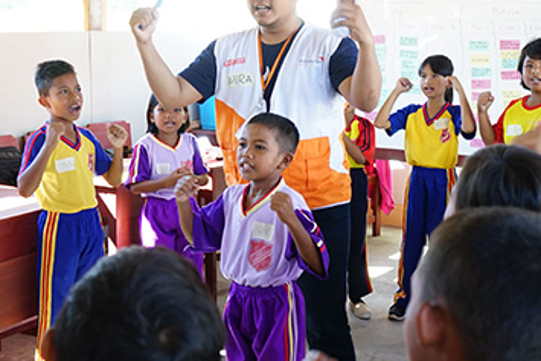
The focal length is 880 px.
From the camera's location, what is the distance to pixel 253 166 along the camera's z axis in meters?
2.60

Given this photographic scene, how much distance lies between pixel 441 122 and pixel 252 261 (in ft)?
7.79

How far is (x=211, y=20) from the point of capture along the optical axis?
8363mm

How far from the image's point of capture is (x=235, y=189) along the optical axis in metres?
2.74

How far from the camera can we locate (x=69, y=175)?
365 centimetres

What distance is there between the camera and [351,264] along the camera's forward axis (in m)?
4.85

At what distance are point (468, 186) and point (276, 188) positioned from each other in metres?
1.17

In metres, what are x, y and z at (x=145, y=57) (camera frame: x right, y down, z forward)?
(-0.38, -0.38, 2.69)

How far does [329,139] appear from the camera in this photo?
2862 millimetres

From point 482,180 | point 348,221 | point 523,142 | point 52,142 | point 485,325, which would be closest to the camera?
point 485,325

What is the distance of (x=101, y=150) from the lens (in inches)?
156

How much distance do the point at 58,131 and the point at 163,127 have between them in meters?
0.67

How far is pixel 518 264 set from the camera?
3.31ft

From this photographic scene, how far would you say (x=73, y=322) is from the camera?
1.01 m

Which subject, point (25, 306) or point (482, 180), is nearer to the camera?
point (482, 180)

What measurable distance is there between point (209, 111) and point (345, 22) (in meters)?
5.34

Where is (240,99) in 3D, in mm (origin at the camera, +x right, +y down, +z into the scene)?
(-100, -268, 2907)

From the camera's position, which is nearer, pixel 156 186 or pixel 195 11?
pixel 156 186

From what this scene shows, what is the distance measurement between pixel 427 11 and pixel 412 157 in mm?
1553

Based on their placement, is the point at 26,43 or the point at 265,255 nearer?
the point at 265,255

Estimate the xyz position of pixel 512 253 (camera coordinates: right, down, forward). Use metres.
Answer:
(0.28, 0.08, 1.02)

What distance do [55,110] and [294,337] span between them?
62.7 inches

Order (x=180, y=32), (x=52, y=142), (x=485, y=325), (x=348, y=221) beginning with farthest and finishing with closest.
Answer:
(x=180, y=32)
(x=52, y=142)
(x=348, y=221)
(x=485, y=325)
